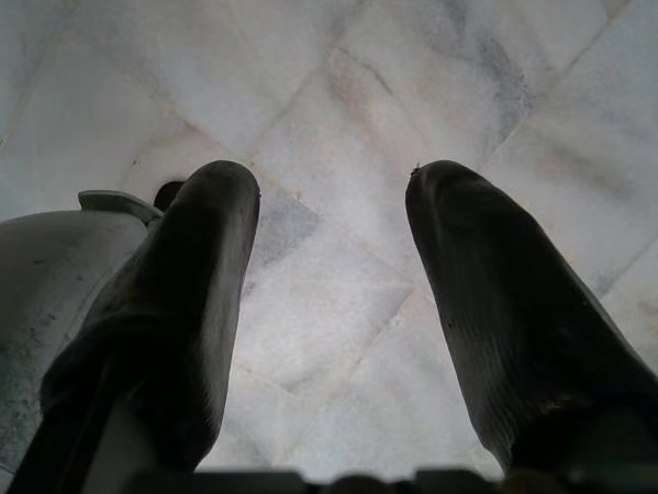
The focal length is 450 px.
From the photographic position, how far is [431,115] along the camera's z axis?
618mm

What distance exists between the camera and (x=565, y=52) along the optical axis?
634 mm

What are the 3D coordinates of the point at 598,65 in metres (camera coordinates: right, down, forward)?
(0.403, -0.272, 0.647)

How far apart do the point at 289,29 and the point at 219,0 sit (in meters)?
0.094

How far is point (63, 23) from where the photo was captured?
1.711 feet

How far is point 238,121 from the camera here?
57.7 centimetres

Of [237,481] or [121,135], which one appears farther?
[121,135]

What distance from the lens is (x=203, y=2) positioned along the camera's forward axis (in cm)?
54.2

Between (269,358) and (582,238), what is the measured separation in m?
0.528

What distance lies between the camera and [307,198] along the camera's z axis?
612mm

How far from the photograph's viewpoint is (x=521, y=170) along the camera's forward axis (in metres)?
0.658

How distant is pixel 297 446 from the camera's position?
676 mm

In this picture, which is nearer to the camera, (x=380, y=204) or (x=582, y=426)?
(x=582, y=426)

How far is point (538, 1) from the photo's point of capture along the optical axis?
0.614 meters

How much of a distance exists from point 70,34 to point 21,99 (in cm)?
10.1

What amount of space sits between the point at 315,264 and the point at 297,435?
268 mm

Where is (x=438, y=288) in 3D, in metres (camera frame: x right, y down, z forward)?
(0.023, 0.008, 0.091)

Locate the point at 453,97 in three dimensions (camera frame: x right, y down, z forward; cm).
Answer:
(17.6, -21.4, 61.8)

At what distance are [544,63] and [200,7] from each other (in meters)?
0.487

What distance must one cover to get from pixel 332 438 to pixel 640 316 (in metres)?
0.566

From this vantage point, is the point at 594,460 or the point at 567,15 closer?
the point at 594,460
